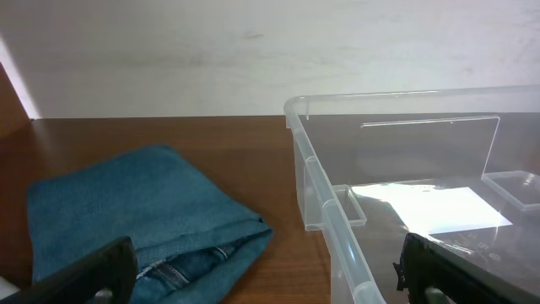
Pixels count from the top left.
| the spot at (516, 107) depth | 14.1in. |
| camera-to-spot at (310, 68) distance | 22.8in. |
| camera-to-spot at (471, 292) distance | 2.5in. |
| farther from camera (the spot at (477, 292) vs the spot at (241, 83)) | The spot at (241, 83). |
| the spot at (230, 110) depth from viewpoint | 24.7in. |
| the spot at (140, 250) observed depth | 9.0in. |
